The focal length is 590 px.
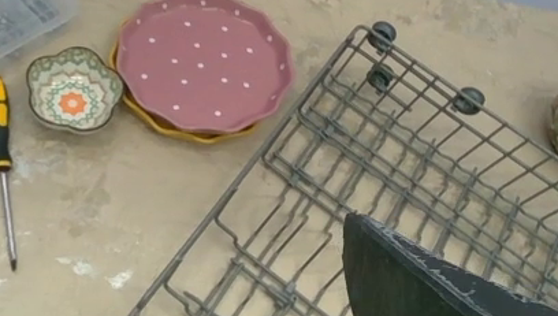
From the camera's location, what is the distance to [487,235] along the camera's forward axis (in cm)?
71.5

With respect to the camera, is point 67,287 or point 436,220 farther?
point 436,220

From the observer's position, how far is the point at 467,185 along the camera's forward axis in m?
0.738

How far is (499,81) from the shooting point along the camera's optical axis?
33.44 inches

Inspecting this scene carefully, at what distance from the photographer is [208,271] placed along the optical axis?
22.68 inches

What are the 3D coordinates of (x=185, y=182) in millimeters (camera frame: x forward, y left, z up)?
(611, 100, -25)

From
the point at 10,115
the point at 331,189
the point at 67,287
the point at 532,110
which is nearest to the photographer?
the point at 67,287

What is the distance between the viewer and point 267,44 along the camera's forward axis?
687mm

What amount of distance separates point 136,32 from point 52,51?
0.096 m

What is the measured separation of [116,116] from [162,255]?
0.520ft

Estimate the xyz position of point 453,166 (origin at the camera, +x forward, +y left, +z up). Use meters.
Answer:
(0.744, -0.204, -0.008)

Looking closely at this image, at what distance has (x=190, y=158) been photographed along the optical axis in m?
0.625

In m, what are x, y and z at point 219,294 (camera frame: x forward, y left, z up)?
(0.566, 0.059, -0.129)

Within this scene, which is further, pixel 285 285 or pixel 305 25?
pixel 305 25

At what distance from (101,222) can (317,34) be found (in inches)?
14.95

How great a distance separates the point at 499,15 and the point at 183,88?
0.536 meters

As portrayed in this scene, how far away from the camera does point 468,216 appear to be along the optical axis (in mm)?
720

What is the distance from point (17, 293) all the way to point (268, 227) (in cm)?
25.5

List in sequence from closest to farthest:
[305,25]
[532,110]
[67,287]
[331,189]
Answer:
[67,287] < [331,189] < [305,25] < [532,110]

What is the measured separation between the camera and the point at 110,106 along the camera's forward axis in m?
0.591

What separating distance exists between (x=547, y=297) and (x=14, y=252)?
1.865ft

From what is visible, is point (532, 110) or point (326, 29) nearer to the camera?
point (326, 29)

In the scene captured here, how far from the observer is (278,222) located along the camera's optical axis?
0.629 m
